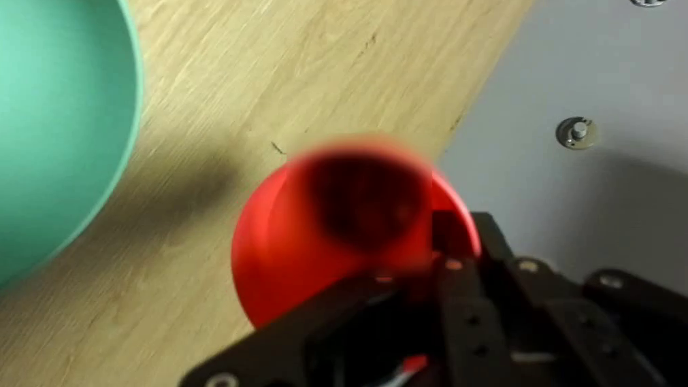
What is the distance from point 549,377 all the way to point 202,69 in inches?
10.58

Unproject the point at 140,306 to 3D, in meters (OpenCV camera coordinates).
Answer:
(-0.133, 0.074, 0.331)

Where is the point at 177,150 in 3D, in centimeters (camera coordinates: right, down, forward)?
(-10.2, -2.6, 31.0)

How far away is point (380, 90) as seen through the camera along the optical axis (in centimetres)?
47.2

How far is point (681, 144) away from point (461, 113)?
0.375 meters

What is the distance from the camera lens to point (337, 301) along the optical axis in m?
0.110

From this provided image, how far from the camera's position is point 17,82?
0.209 metres

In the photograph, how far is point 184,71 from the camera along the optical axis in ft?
0.966

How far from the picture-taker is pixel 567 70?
80.2 cm

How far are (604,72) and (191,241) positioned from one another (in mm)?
714

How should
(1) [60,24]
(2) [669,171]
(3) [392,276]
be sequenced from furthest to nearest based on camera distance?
1. (2) [669,171]
2. (1) [60,24]
3. (3) [392,276]

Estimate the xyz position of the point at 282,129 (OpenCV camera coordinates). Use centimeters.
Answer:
(-4.6, -4.9, 38.2)

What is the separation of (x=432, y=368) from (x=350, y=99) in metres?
0.364

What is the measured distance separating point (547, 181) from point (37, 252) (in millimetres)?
770

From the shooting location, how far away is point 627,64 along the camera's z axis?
771 millimetres

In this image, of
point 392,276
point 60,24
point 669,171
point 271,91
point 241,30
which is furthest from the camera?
point 669,171

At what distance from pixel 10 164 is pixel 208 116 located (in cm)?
12.6

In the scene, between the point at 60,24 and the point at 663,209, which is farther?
the point at 663,209

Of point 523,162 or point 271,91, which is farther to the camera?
point 523,162

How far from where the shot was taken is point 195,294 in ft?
1.210

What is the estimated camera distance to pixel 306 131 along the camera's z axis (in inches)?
15.95

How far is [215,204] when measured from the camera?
35.2cm

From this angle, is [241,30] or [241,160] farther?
[241,160]
